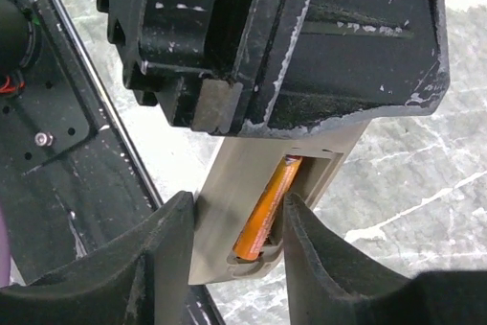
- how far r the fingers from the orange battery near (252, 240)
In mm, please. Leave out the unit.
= 16
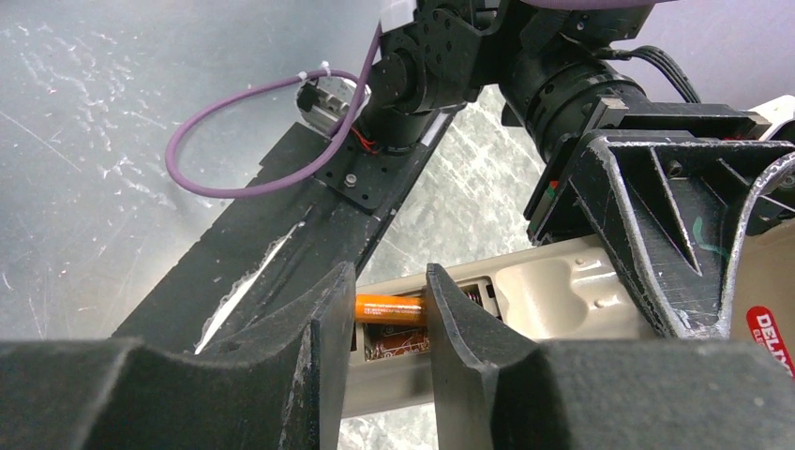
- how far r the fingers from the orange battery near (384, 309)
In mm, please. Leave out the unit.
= 13
